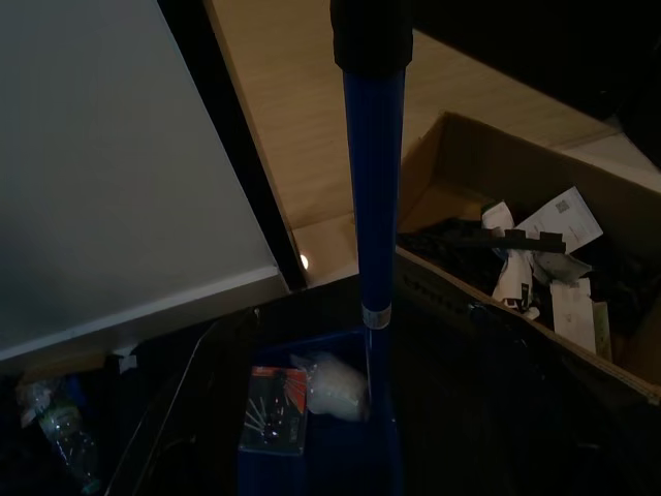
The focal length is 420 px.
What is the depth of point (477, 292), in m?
0.53
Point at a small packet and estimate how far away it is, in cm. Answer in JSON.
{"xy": [274, 408], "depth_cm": 61.6}
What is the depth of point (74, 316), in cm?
63.5
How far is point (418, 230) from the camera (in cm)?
75.3
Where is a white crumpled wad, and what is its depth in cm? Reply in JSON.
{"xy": [337, 389], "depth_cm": 59.3}
